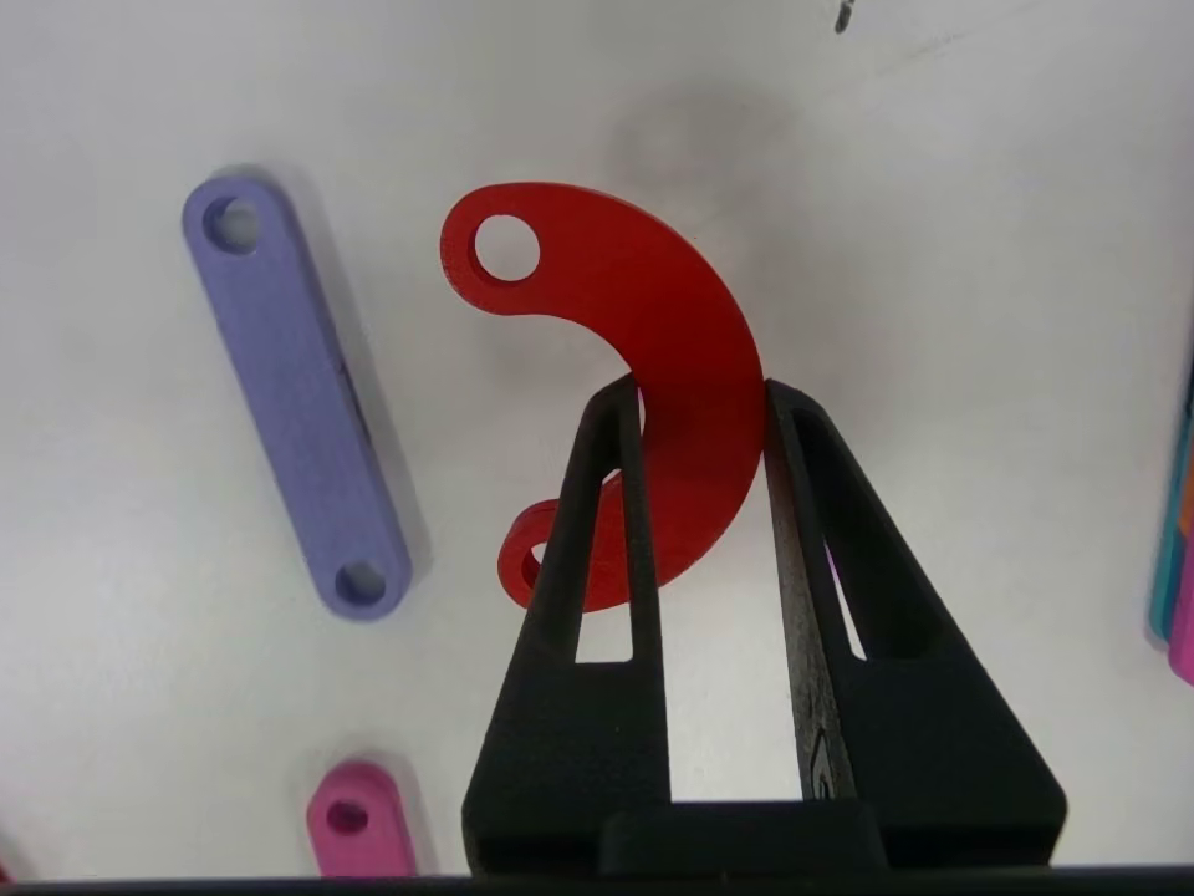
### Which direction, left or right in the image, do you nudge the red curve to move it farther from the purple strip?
Right

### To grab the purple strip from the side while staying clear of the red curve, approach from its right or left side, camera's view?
Left

